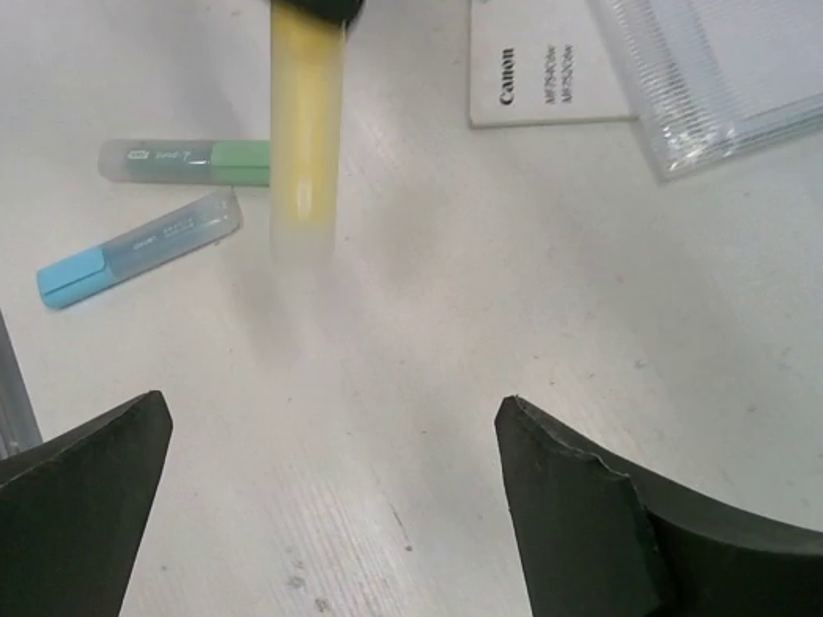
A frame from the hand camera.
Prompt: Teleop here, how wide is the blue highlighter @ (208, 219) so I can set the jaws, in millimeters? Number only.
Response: 24

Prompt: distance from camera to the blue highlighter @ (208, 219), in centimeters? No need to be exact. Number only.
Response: 33

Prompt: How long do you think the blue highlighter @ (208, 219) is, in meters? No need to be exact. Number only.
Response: 0.12

